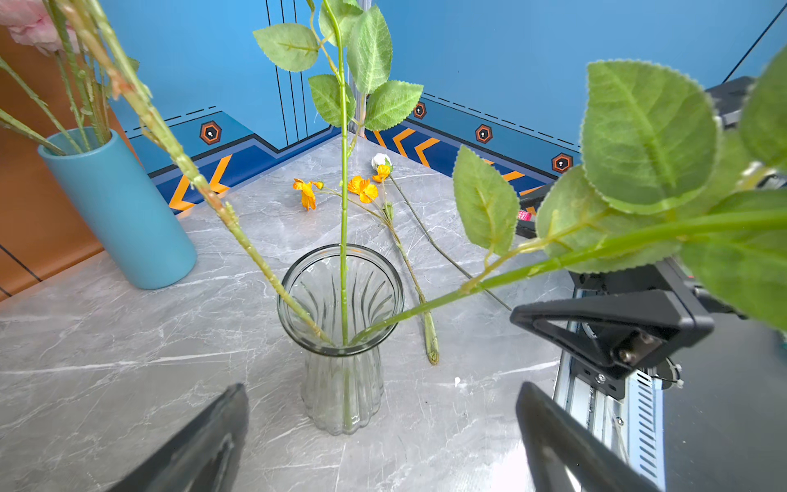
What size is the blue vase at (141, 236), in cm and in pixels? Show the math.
Physical size: about 20.5 cm
Opposite edges: (85, 153), (173, 282)
Size in the image = sqrt((173 - 85)^2 + (282 - 153)^2) = 156 px
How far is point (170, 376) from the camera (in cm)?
36.1
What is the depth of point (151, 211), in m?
0.380
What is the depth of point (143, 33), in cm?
42.9
